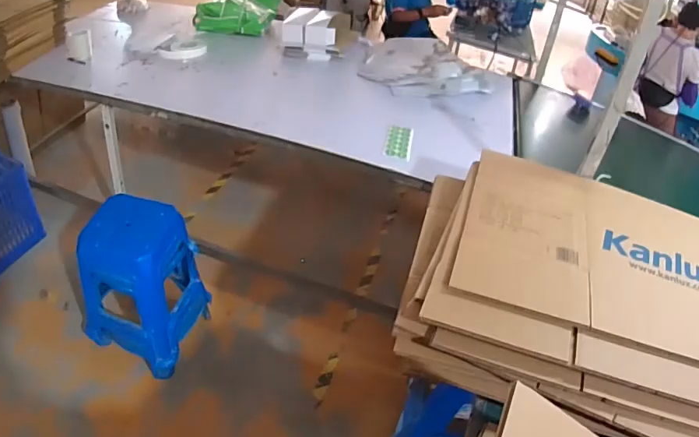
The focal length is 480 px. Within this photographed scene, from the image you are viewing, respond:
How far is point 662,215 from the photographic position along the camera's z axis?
108.0 cm

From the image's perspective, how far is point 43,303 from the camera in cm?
164.6

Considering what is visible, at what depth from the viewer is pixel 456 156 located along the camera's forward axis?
1.61m

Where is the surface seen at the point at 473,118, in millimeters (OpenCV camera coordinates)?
(507, -408, 1885)

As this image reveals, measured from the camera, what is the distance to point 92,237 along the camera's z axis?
4.382ft

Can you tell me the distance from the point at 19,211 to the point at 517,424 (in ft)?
7.08

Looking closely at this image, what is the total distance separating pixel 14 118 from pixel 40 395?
4.731ft

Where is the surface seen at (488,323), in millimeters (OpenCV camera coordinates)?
(245, 181, 803)

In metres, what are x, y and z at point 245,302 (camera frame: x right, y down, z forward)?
(-0.421, 0.340, 1.888)

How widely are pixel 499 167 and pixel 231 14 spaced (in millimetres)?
1613

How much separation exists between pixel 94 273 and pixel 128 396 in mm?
470

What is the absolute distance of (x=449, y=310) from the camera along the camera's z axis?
0.82m

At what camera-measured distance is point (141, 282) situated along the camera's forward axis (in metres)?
1.34

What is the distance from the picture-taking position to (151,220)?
1403 mm

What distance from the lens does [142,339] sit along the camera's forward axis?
1.44 meters

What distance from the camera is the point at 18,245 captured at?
5.921ft
